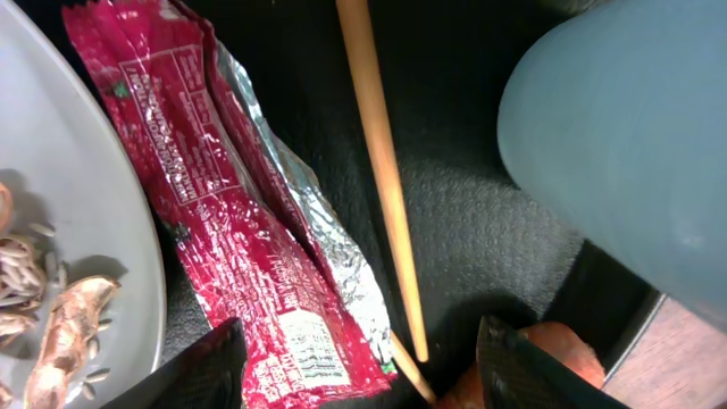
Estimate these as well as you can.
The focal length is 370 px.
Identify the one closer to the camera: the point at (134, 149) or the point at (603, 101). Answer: the point at (603, 101)
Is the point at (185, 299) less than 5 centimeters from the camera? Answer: no
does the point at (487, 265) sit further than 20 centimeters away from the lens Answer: no
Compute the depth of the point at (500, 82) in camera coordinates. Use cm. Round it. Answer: 11 centimeters
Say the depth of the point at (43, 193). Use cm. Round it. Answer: 10 centimeters
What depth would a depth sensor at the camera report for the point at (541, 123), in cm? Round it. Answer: 9 centimeters
